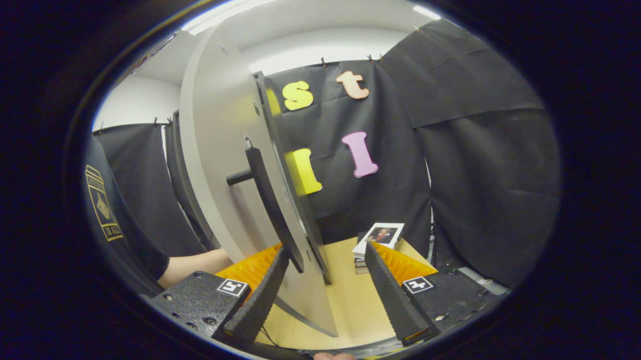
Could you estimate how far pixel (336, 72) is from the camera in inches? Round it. around 31 inches
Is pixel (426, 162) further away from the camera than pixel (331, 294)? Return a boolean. true
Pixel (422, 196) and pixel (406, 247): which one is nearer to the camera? pixel (406, 247)
